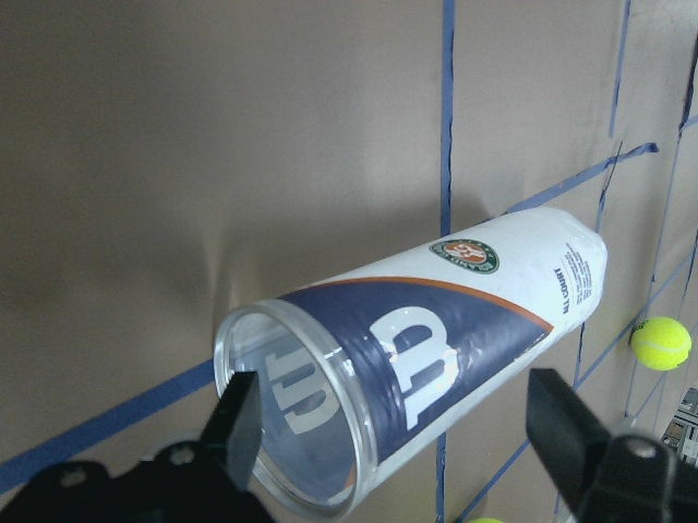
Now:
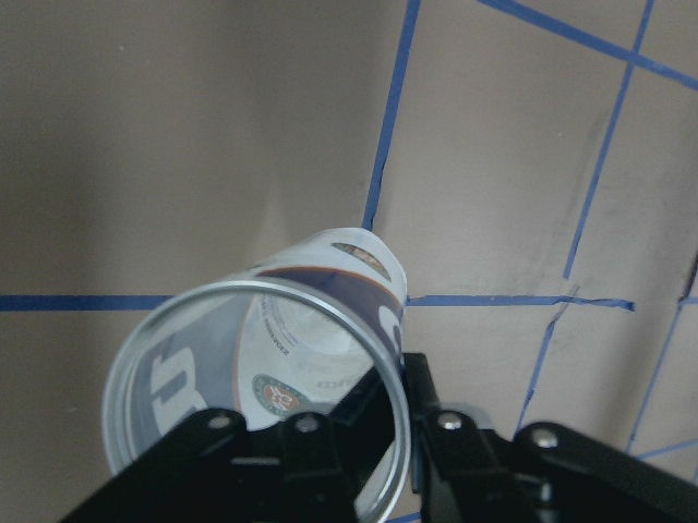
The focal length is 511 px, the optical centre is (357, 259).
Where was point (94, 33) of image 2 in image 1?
out of view
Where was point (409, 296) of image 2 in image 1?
[495, 216]
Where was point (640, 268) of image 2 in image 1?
[658, 103]
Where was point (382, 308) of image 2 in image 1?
moved
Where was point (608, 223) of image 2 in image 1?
[637, 59]
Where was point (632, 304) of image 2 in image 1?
[653, 145]
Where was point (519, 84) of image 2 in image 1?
out of view
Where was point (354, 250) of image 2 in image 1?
moved
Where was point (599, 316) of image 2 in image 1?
[633, 168]
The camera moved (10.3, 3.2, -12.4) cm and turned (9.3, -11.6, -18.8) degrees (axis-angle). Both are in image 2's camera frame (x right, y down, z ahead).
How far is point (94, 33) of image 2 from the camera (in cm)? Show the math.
Match in image 1: out of view, so can't triangulate
Estimated depth ≈ 25.9 cm
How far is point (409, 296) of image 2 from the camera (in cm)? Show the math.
Match in image 1: (495, 216)
Lens distortion: small
Corrected for the turn = (495, 216) rotated by (-9.3, 11.6, 18.8) degrees = (607, 367)
Parallax in x = 607 − 409 = 198 px
Pixels from centre = 607 − 357 = 250 px
Depth = (focal length × move right − pixels from centre × move ahead) ÷ parallax = (511 × 10.3 − 250 × (-12.4)) ÷ 198 = (5263.3 − (-3100)) ÷ 198 = 8363.3 ÷ 198 = 42.2 cm
